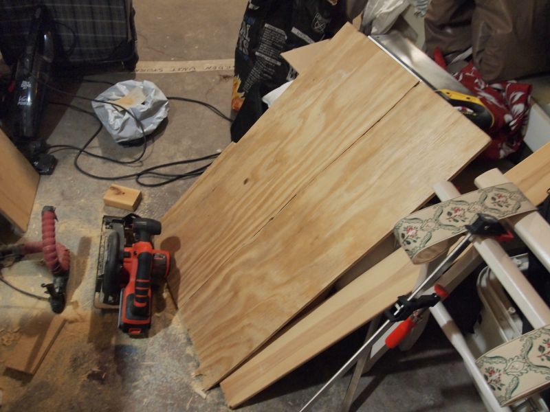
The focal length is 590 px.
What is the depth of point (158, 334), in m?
1.758
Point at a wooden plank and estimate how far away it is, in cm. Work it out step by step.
Pixel: (329, 227)
Opposite edges: (197, 351), (456, 112)
Apparent span = √((456 - 197)² + (351 - 112)²) = 352 px
True span ≈ 90.2 cm
Distance from the camera = focal length · true span / apparent span = 590 · 90.2 / 352 = 151.2 cm
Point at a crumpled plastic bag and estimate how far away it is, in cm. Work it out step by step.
Pixel: (135, 104)
Opposite edges: (97, 117), (167, 101)
Apparent span = √((167 - 97)² + (117 - 101)²) = 72 px
True span ≈ 26.5 cm
Distance from the camera = focal length · true span / apparent span = 590 · 26.5 / 72 = 217.2 cm
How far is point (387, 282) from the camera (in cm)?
140.3
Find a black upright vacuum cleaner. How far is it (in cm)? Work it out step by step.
Pixel: (33, 92)
Opposite edges: (34, 167), (38, 5)
Apparent span = √((38 - 34)² + (167 - 5)²) = 162 px
True span ≈ 57.5 cm
Distance from the camera = focal length · true span / apparent span = 590 · 57.5 / 162 = 209.4 cm
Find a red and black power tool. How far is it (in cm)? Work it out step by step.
Pixel: (130, 270)
Opposite edges: (130, 334), (131, 213)
Apparent span = √((131 - 130)² + (334 - 213)²) = 121 px
True span ≈ 35.0 cm
Distance from the camera = focal length · true span / apparent span = 590 · 35.0 / 121 = 170.7 cm
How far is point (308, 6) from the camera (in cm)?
194.5
